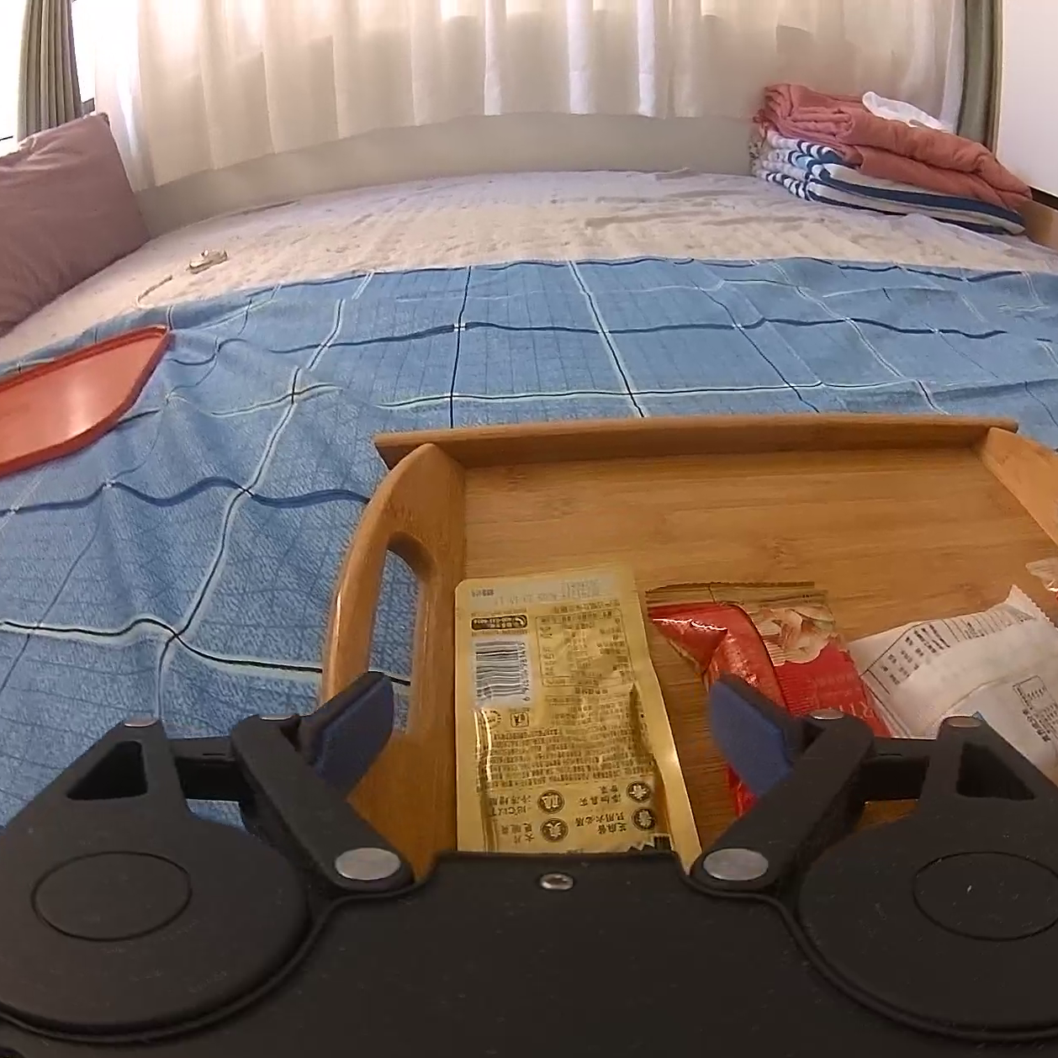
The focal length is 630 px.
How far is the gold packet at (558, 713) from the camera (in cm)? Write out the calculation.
Actual size ≈ 6.3 cm
Opposite edges: (455, 715), (665, 712)
Size in pixels = sqrt((665 - 455)^2 + (715 - 712)^2) = 210 px
Distance from the camera = focal length * actual size / size in pixels = 630 * 6.3 / 210 = 18.9 cm
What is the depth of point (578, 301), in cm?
51.3
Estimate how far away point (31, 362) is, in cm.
51.7
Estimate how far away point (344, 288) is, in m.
0.571
